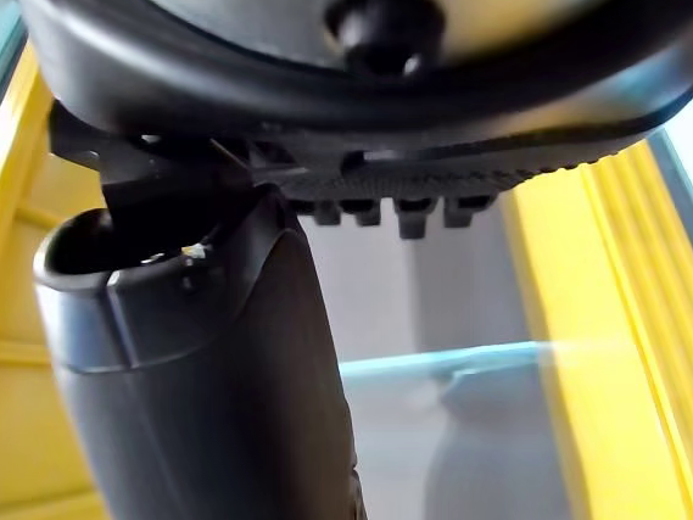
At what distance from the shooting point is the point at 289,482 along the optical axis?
0.073 meters

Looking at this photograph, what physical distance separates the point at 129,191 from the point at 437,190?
0.203 ft

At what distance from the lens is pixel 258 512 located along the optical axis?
70 millimetres

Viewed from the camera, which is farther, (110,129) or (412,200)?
(412,200)

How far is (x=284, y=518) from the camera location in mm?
73

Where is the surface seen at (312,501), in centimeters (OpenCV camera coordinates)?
(-0.7, 5.1, 7.8)

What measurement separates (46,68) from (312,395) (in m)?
0.074

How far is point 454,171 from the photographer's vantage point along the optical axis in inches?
2.82

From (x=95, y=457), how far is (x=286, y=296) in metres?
0.043

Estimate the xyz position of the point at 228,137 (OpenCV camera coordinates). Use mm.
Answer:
(-20, -21, 62)

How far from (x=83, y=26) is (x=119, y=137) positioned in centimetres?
1.9

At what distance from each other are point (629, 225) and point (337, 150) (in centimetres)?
21.5

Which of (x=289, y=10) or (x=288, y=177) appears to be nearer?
(x=289, y=10)

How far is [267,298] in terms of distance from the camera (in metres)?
0.068

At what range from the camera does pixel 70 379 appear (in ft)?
0.201

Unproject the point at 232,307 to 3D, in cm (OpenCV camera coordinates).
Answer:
(-1.9, 0.8, 6.2)

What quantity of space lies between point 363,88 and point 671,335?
22.4 cm

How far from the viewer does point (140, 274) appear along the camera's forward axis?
58mm

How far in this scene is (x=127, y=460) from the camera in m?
0.064

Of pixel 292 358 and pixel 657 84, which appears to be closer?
pixel 657 84

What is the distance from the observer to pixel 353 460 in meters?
0.096
